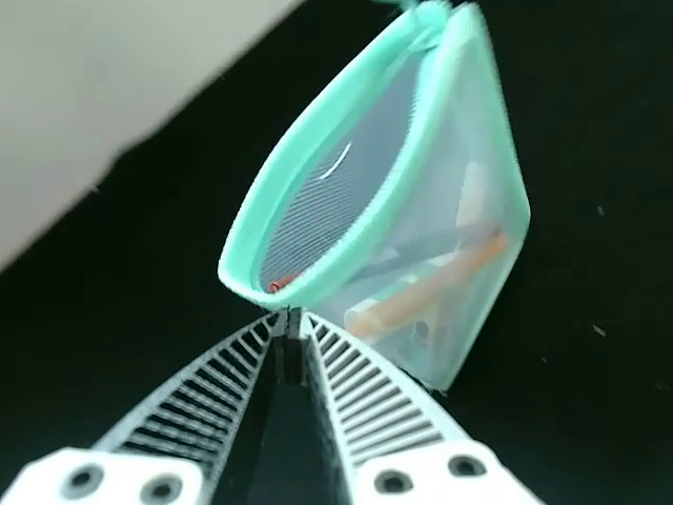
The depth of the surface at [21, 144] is 49.2 cm.
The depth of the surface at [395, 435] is 8.8 cm.
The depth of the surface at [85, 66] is 47.1 cm.
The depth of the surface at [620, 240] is 31.7 cm.
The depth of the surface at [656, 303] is 29.6 cm.
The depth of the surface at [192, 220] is 47.0 cm.
